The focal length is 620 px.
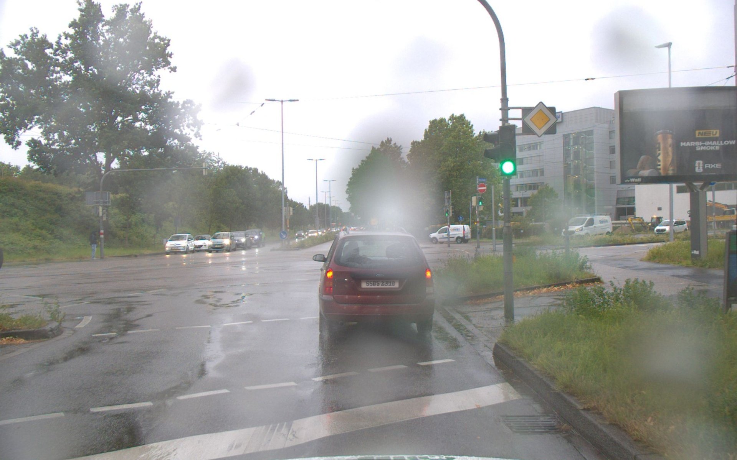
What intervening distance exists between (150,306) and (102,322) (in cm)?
224

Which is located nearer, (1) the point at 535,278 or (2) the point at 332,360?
(2) the point at 332,360

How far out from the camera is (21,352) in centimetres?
787

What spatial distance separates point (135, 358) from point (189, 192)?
64.9m

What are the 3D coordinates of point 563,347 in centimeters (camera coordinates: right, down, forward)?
(195, 119, 640)

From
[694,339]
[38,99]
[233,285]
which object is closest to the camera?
[694,339]

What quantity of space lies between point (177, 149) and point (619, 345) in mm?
57140

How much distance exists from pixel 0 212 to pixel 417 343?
49.7 meters

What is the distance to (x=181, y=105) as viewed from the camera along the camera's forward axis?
58414 mm

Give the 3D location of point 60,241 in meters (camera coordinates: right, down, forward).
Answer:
(-23.29, 1.08, 45.90)

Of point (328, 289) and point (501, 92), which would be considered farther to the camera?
point (501, 92)

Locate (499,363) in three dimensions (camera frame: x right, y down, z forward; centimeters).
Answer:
(150, 157, 746)

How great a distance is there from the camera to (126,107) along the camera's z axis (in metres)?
52.9

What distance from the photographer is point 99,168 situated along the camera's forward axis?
186 feet

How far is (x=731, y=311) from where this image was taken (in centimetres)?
770

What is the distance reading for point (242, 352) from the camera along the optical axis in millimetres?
7694

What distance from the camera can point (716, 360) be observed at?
545 centimetres

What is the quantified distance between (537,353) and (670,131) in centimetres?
1547

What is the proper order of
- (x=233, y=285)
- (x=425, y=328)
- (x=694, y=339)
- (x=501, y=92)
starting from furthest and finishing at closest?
1. (x=233, y=285)
2. (x=501, y=92)
3. (x=425, y=328)
4. (x=694, y=339)

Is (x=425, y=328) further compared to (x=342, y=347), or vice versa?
(x=425, y=328)

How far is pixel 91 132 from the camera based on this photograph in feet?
168

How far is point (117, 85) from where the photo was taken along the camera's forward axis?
54456mm

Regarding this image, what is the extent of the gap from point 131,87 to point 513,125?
5473 centimetres
